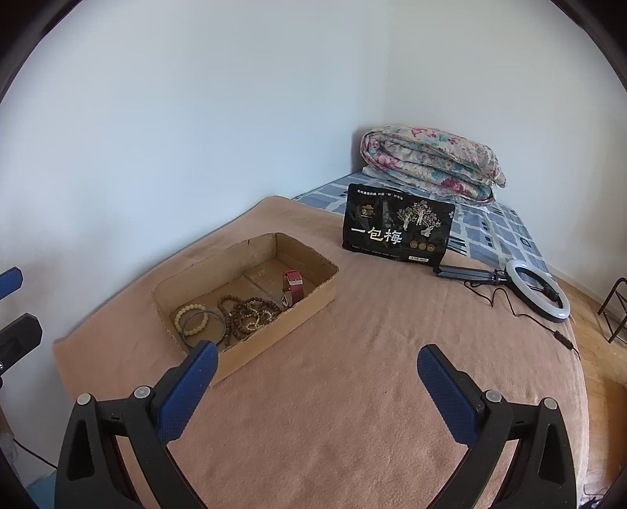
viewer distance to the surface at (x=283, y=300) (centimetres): 38.7
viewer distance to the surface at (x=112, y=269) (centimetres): 36.5
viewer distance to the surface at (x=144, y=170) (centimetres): 36.0
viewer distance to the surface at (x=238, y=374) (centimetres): 28.8
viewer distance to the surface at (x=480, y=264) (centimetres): 53.8
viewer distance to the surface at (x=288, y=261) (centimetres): 46.6
